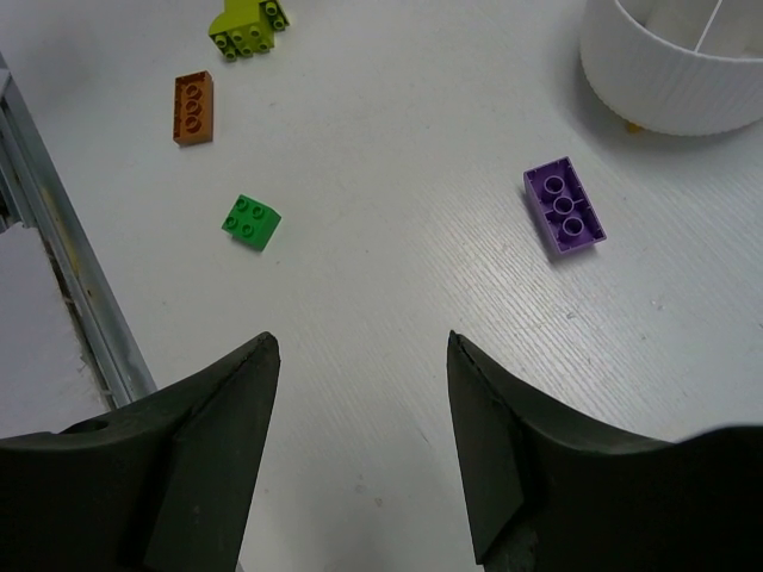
Q: To get the green brick at pixel x=253, y=221 sliding toward the purple brick at pixel x=557, y=197, which side of it do I hit, right or left, camera view?
[A] left
[B] right
A: A
Q: Interpolating halfway from the purple brick at pixel x=557, y=197 toward the green brick at pixel x=253, y=221, is the new point to the left or right of where you started?
[A] left
[B] right
A: A
Q: To move the orange brick at pixel x=194, y=110 farther from the frame's centre, would a right or left pan of the camera help?
[A] right
[B] left
A: A
